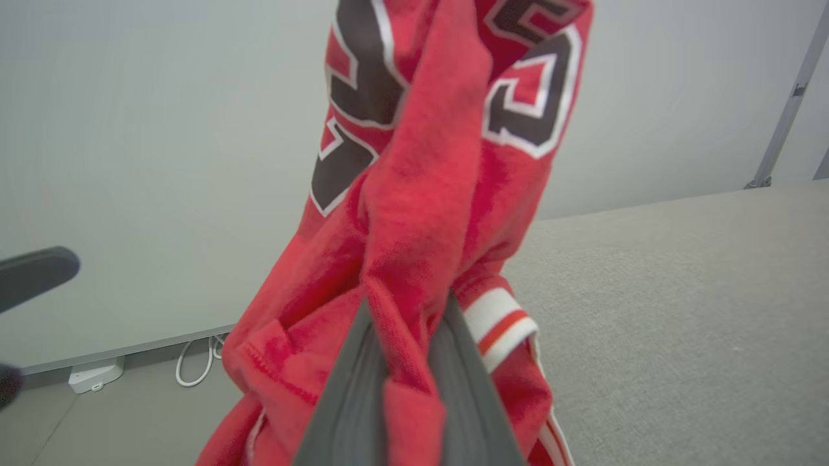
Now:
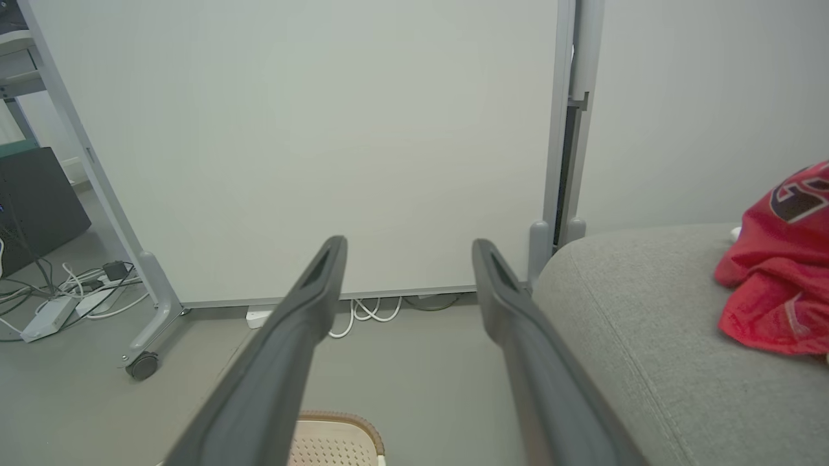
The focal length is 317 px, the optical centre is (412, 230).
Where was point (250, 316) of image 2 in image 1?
[74, 378]
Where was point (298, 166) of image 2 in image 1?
[99, 190]
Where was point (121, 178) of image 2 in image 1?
out of view
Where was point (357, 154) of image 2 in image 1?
[178, 170]
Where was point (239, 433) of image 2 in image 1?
on the gripper
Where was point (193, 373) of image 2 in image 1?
[1, 464]
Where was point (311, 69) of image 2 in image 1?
[95, 69]
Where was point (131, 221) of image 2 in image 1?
out of view
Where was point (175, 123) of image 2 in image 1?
out of view
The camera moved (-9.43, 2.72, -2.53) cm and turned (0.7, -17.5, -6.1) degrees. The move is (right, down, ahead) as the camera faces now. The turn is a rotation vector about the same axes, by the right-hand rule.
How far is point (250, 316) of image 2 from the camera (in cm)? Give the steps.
Match in image 1: (74, 378)
Lens distortion: too large to triangulate
Estimated depth ~ 83.8 cm
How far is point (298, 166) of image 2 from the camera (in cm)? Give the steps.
Match in image 1: (99, 190)
Lens distortion: too large to triangulate
Estimated depth ~ 65.0 cm
